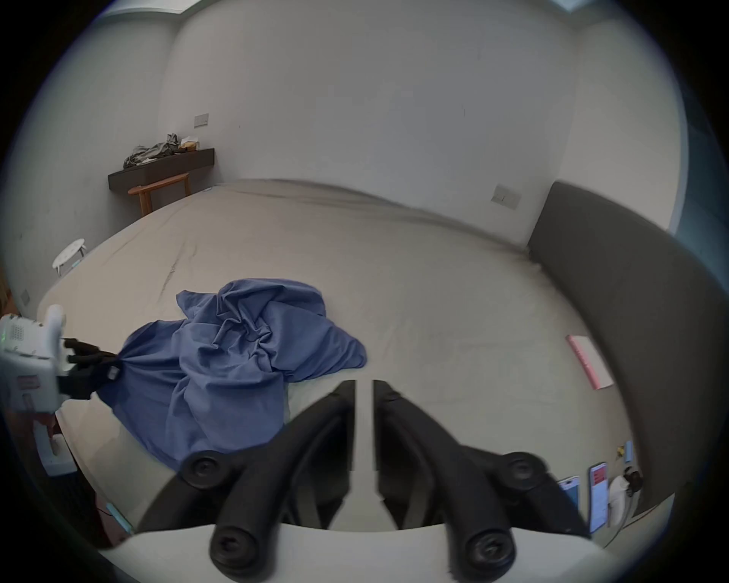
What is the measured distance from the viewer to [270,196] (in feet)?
3.08

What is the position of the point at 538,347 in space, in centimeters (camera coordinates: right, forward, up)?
(44.6, 42.3, -14.2)

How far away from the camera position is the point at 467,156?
93.8 cm

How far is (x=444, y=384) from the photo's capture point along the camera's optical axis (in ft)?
1.05

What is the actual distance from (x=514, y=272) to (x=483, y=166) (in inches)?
25.66

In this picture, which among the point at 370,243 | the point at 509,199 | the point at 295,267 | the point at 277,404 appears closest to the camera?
the point at 277,404

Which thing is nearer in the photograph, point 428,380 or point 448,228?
point 428,380

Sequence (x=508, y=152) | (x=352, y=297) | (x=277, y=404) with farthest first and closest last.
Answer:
(x=508, y=152) > (x=352, y=297) > (x=277, y=404)

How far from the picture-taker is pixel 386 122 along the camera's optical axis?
0.93m

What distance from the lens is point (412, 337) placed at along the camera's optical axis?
39.4 centimetres

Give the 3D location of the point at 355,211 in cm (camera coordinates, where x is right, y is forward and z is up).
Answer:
(-4.0, 91.5, 35.9)

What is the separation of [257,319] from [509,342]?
51.3cm

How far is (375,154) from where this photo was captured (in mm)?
1045

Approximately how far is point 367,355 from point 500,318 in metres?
0.38

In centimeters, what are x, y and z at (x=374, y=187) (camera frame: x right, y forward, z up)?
(5.5, 115.8, 60.5)

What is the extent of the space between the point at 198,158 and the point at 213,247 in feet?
3.95

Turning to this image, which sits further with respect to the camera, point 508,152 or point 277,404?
point 508,152

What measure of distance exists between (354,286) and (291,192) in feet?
2.63

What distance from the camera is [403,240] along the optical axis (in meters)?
0.74

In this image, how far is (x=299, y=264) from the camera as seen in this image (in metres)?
0.52

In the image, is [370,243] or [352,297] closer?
[352,297]

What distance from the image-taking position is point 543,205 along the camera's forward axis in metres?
0.95

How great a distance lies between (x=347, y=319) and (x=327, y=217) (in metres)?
0.54
